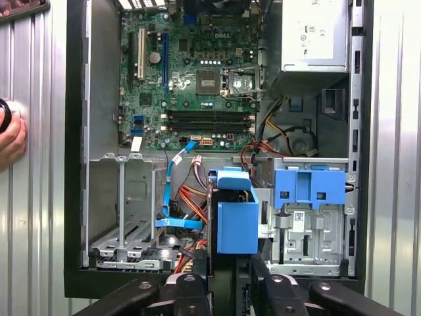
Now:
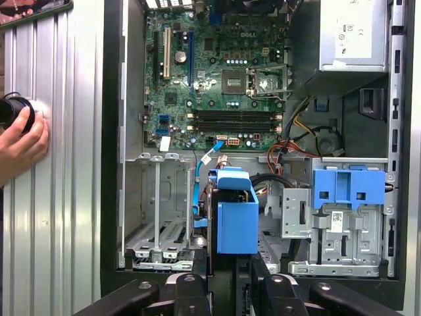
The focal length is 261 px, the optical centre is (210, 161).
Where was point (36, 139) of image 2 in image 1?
[12, 138]
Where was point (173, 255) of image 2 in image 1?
[137, 254]
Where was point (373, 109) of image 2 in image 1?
[335, 109]
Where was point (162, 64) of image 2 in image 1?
[136, 65]
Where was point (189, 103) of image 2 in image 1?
[164, 104]
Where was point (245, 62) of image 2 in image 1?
[219, 62]
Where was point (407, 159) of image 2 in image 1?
[367, 159]
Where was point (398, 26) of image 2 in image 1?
[358, 27]
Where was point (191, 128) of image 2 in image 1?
[165, 128]
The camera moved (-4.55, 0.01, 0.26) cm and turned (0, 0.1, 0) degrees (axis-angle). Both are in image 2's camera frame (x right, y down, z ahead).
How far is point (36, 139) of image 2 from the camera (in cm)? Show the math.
In image 1: (12, 138)
Lens distortion: small
With the camera's turn undone = (12, 138) rotated by (0, -0.1, 0) degrees = (11, 138)
Disparity in x = 11 - 36 = -25 px
Pixels from centre = 11 - 210 = -199 px
Depth = (focal length * move right - pixels from centre * move ahead) / disparity = (261 * (-4.55) - (-199) * 0.26) / (-25) = (-1187.55 - (-51.74)) / (-25) = -1135.81 / (-25) = 45.4 cm
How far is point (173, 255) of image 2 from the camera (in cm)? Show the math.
In image 1: (137, 254)
Lens distortion: small
With the camera's turn undone = (137, 254) rotated by (0, -0.1, 0) degrees = (137, 254)
Disparity in x = 137 - 173 = -36 px
Pixels from centre = 137 - 210 = -73 px
Depth = (focal length * move right - pixels from centre * move ahead) / disparity = (261 * (-4.55) - (-73) * 0.26) / (-36) = (-1187.55 - (-18.98)) / (-36) = -1168.57 / (-36) = 32.5 cm
